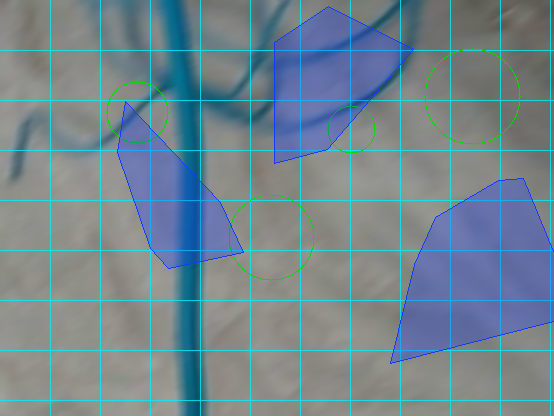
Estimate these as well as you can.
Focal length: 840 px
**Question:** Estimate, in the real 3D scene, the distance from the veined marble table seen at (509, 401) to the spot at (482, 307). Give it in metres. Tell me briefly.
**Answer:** Close to 0.026 m.

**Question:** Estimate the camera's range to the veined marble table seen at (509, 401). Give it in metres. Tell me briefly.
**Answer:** Estimated at 0.227 m.

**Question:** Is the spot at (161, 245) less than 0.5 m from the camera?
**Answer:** yes

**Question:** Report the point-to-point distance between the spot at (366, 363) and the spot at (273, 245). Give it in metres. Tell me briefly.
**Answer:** ~0.045 m

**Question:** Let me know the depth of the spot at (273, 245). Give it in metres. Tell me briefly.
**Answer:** About 0.255 m from the camera.

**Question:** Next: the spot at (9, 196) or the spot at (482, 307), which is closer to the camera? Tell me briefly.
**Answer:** The spot at (482, 307) sits closer.

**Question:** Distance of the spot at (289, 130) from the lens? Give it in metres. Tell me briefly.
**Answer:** It's 0.263 m away.

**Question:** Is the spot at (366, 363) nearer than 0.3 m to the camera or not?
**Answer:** yes

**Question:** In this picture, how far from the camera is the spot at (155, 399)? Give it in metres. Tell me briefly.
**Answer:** 0.252 m or so.

